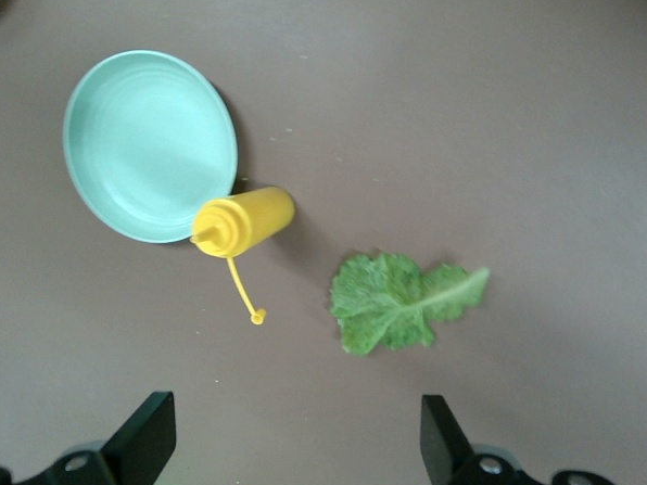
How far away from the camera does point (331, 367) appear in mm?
490

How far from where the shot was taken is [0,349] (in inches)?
22.85

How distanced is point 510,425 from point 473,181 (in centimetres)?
27.8

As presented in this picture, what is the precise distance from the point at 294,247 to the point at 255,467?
30.4cm

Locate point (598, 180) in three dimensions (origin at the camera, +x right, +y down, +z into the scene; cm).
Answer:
(26.1, -5.9, 39.2)

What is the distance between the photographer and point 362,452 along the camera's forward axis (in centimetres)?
50.7

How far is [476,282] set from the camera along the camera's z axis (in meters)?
0.405

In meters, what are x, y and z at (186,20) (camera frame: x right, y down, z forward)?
(-0.141, -0.229, 0.435)

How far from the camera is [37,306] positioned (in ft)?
1.814

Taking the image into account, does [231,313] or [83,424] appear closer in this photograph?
[231,313]

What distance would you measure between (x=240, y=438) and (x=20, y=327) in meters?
0.335

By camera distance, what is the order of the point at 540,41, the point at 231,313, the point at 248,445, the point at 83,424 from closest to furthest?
the point at 540,41
the point at 231,313
the point at 248,445
the point at 83,424

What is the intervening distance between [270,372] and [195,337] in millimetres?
102

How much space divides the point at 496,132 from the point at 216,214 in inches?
10.77

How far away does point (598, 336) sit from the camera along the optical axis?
0.423 meters

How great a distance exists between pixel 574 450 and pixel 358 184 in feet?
1.244

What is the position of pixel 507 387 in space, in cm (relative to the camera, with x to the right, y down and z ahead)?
(20.3, 16.0, 45.3)

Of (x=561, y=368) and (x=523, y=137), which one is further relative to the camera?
(x=561, y=368)

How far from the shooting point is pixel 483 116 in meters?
0.400

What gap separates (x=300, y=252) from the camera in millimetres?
466

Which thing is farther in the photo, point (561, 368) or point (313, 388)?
point (313, 388)

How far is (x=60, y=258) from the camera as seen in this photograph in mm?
530

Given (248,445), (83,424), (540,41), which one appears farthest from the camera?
(83,424)
